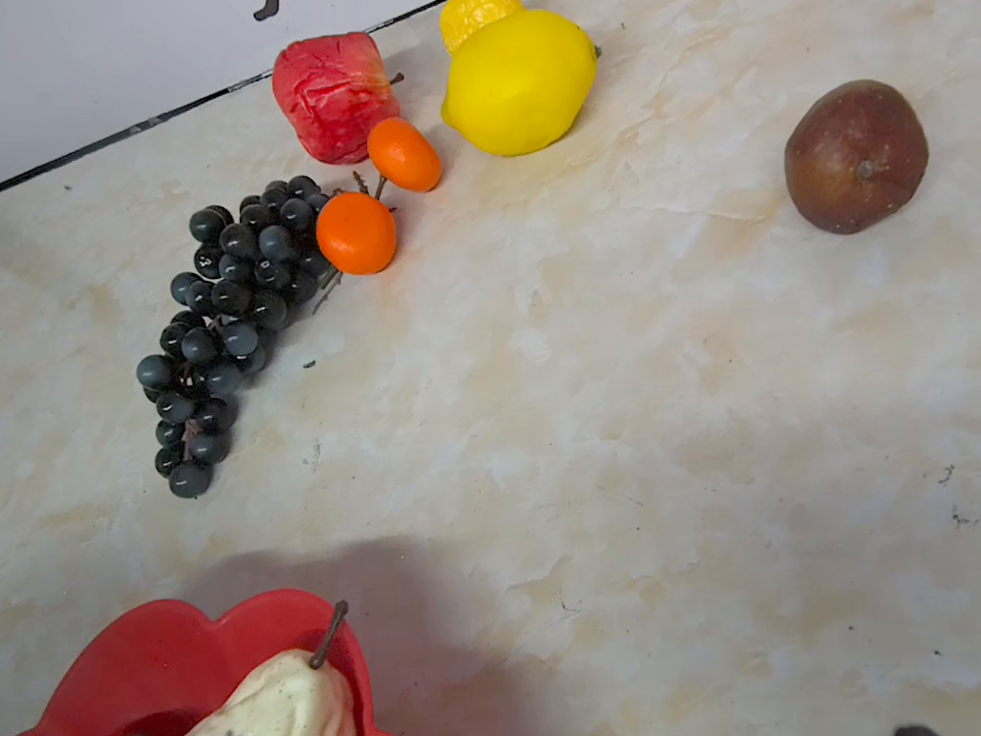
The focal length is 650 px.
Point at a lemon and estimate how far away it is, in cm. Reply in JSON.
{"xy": [520, 79], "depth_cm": 33.2}
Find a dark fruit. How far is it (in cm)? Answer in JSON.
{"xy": [856, 156], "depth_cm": 24.4}
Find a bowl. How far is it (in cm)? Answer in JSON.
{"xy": [165, 664], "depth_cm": 26.4}
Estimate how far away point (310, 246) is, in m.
0.39
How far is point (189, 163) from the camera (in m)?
0.53
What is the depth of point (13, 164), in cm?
67.7
